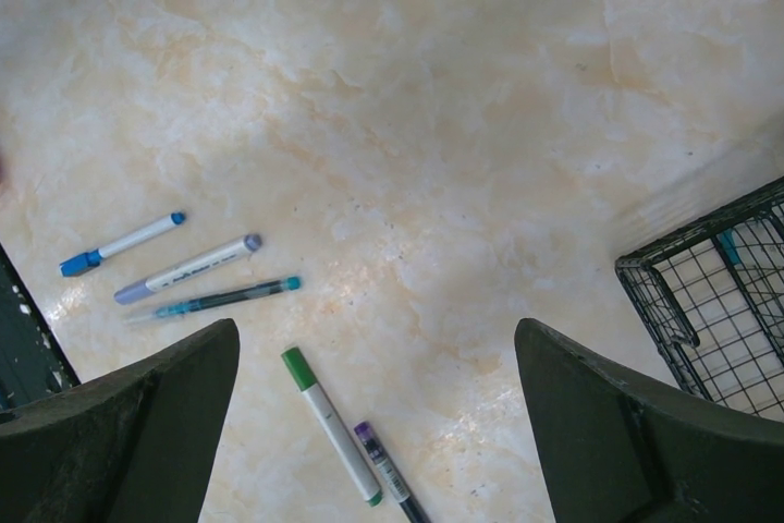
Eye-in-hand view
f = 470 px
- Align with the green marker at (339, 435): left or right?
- Left, that's it.
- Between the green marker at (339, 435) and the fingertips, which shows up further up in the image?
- The fingertips are further up in the image.
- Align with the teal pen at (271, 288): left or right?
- Left, that's it.
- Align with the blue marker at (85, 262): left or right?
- Left, that's it.
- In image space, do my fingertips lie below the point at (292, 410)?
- No.
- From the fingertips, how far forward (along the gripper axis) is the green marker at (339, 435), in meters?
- Around 0.040 meters to go.
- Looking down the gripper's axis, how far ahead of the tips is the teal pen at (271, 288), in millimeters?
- I'd say 124 millimeters.
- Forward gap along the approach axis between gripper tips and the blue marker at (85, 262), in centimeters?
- 15.3 centimeters or so.
